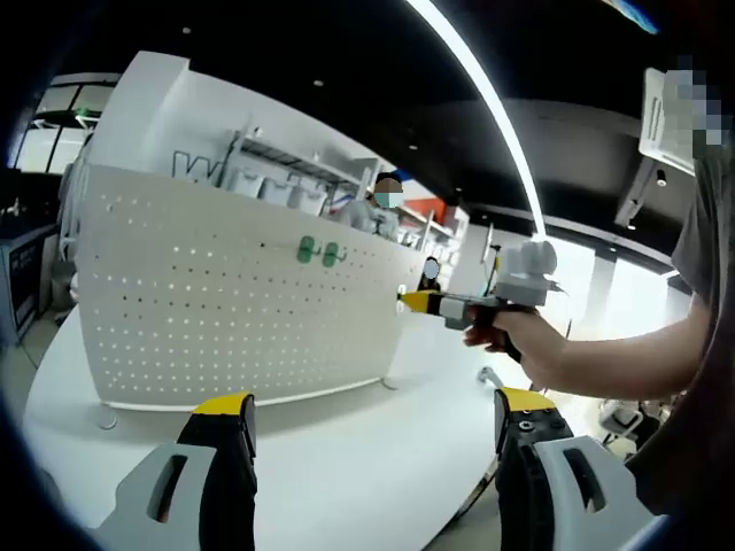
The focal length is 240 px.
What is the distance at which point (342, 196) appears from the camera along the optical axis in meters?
3.204

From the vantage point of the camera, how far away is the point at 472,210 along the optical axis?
5.282 m

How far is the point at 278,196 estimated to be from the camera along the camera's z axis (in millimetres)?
2105

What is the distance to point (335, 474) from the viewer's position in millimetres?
293

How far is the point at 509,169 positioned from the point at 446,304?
3709 mm

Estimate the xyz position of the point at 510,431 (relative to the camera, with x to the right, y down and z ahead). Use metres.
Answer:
(0.051, 0.056, 0.067)

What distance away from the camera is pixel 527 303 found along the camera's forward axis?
0.721 ft

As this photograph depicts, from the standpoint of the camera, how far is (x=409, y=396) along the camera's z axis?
603 mm

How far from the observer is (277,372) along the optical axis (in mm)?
414

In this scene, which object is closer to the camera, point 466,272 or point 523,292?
point 523,292

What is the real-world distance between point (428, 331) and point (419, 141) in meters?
2.705

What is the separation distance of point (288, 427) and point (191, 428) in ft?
1.274

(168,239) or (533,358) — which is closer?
(533,358)

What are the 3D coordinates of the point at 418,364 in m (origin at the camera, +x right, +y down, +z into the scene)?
(0.169, 0.304, 0.835)

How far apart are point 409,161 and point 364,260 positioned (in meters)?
3.602

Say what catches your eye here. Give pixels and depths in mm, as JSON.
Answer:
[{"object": "white pegboard mounting plate", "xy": [230, 321], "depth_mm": 329}, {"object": "white table", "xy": [345, 459], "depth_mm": 333}]

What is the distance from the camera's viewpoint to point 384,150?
10.898 feet

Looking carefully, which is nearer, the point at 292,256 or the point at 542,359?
the point at 542,359
